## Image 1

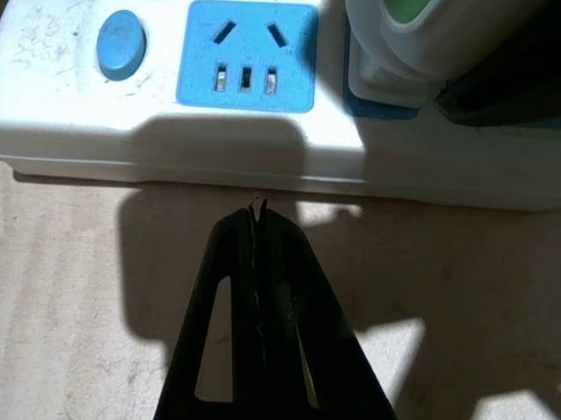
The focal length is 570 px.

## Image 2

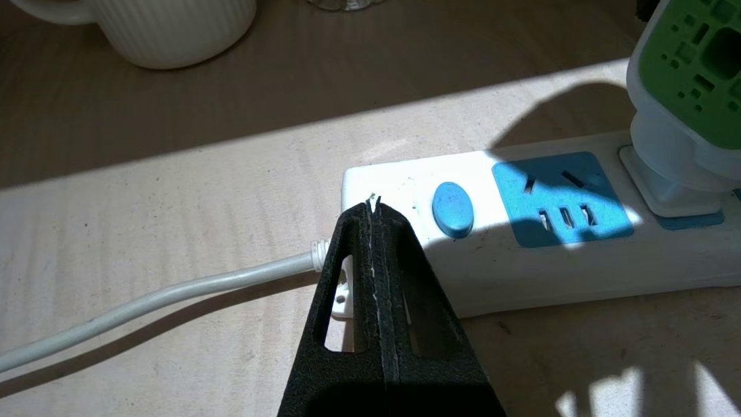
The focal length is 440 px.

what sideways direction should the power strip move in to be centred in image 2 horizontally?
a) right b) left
b) left
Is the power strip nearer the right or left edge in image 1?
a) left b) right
a) left
